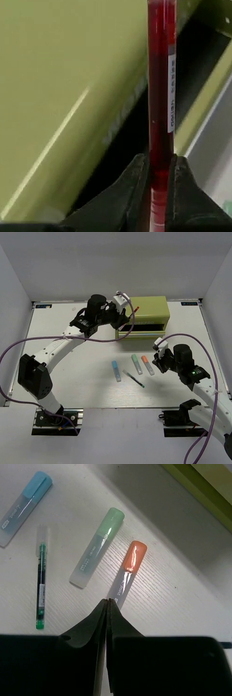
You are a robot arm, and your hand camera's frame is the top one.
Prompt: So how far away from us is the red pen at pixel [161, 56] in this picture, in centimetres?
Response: 12.1 centimetres.

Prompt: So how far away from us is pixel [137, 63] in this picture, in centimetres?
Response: 25.0 centimetres.

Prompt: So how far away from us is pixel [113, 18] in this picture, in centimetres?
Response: 24.9 centimetres.

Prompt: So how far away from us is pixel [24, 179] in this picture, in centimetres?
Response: 21.7 centimetres.

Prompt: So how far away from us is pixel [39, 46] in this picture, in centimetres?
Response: 24.9 centimetres.

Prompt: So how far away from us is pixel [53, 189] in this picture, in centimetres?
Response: 22.4 centimetres.

